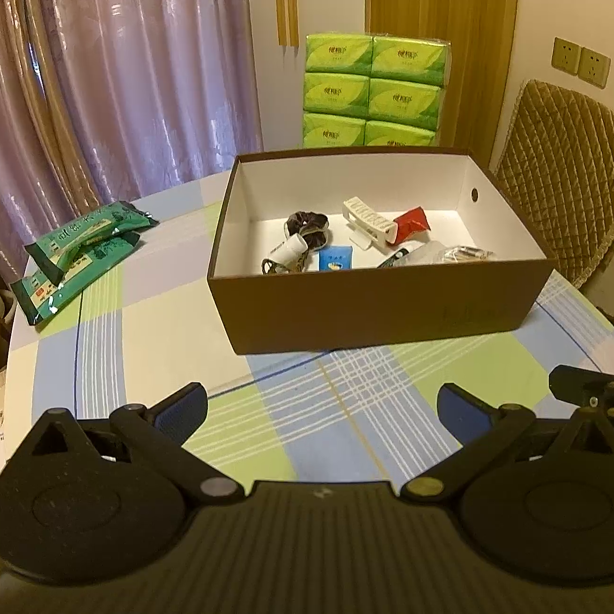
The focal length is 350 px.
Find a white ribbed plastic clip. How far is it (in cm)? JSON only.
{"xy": [370, 219], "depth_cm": 44.9}
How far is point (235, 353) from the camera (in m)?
0.367
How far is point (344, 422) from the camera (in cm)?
31.8
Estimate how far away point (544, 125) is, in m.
0.691
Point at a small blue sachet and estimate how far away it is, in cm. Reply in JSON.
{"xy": [335, 259], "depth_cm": 44.9}
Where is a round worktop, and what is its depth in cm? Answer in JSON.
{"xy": [140, 330], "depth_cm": 38.8}
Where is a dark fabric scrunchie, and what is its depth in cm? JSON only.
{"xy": [306, 226], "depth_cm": 44.7}
